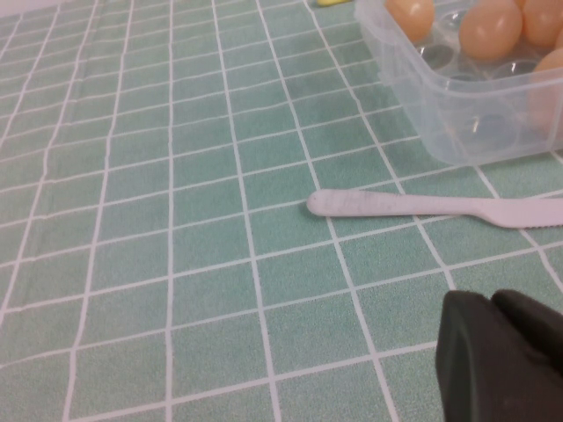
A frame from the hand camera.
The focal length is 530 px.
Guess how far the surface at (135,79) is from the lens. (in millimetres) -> 516 mm
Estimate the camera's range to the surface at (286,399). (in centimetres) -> 24.1 cm
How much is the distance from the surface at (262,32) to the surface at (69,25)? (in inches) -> 10.6 in
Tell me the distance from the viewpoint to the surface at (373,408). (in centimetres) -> 23.1 cm
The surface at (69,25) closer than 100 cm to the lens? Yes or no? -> yes
